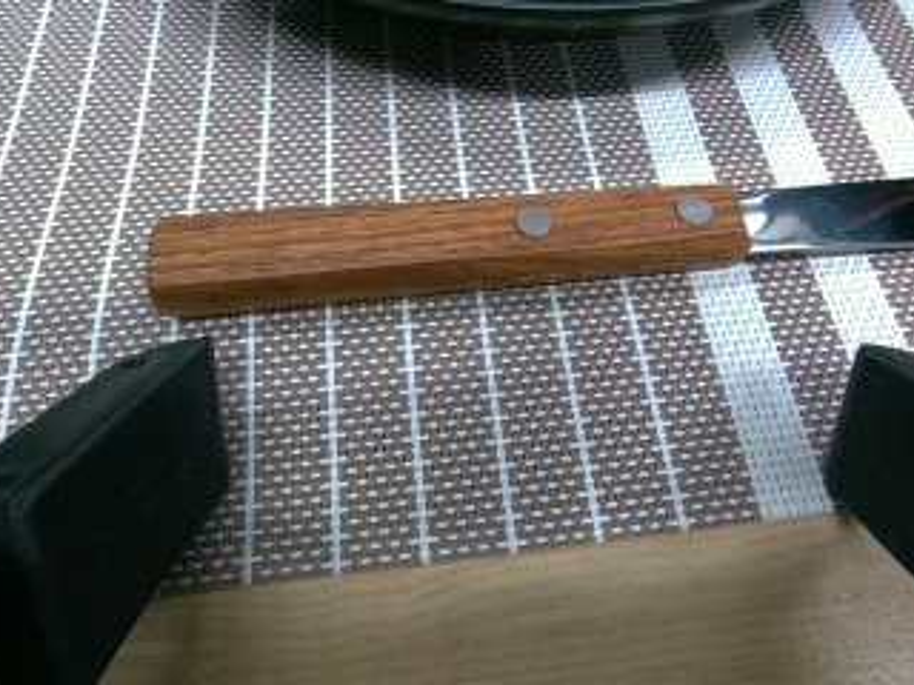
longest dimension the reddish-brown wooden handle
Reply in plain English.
It's 9.5 cm long.

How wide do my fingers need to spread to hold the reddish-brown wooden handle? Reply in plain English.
Probably around 1.4 cm.

